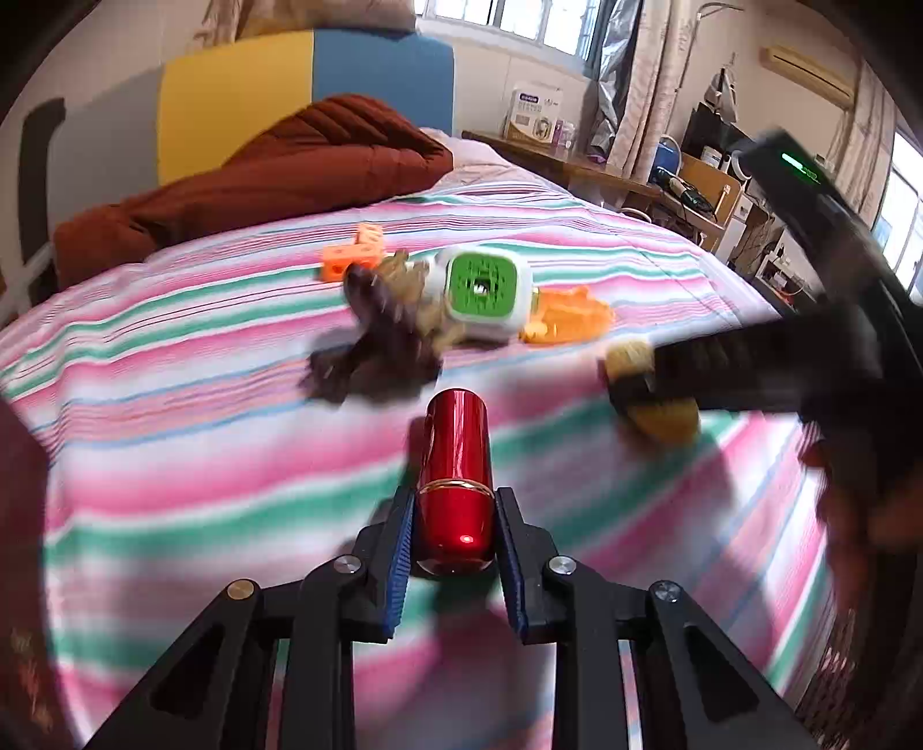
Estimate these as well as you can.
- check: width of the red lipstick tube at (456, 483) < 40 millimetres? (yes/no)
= Yes
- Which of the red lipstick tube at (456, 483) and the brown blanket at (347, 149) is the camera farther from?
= brown blanket
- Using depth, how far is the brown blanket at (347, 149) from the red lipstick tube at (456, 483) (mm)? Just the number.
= 352
